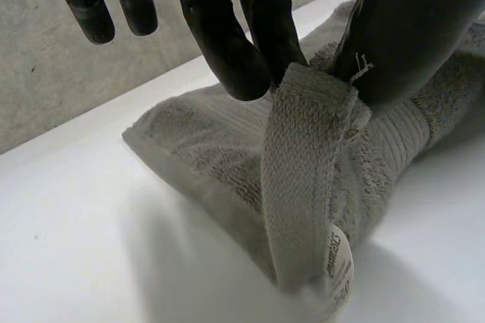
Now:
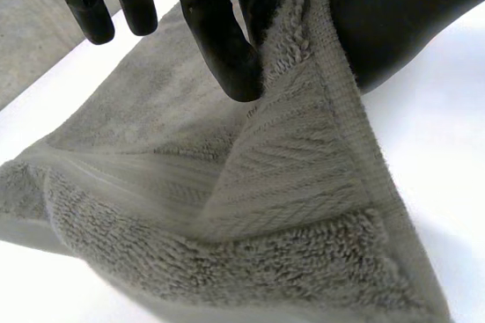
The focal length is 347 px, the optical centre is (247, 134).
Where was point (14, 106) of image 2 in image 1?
[98, 111]
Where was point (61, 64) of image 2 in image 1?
[153, 82]
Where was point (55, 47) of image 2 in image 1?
[152, 66]
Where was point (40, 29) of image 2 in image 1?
[145, 45]
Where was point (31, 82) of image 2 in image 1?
[121, 92]
